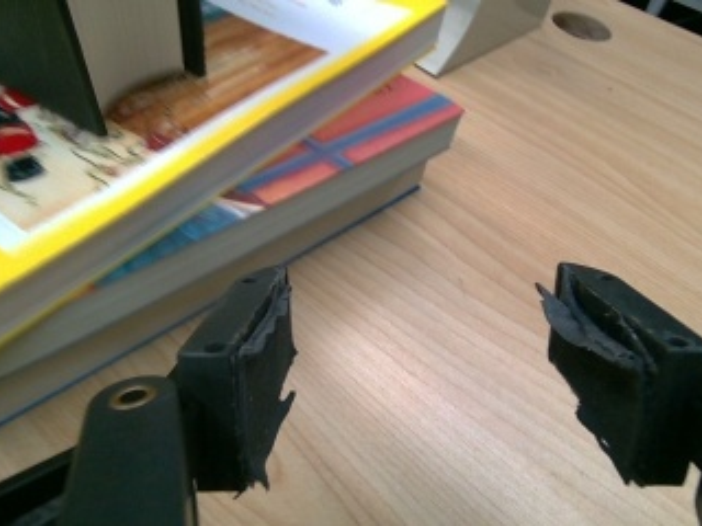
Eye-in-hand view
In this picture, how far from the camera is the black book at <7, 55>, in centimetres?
~13.2 cm

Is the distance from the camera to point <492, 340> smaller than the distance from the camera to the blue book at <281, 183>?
no

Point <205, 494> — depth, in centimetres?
~12.8 cm

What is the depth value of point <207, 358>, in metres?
~0.068 m

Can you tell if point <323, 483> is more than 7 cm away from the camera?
yes

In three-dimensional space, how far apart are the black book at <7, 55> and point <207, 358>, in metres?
~0.118 m

